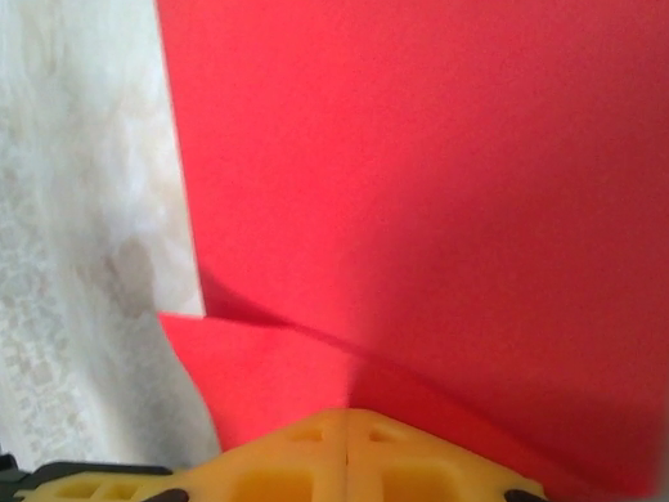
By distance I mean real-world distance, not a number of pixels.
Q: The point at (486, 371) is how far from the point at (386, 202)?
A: 28mm
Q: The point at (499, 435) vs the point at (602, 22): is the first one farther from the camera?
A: Yes
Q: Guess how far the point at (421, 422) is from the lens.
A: 82mm
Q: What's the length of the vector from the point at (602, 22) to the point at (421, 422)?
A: 62mm
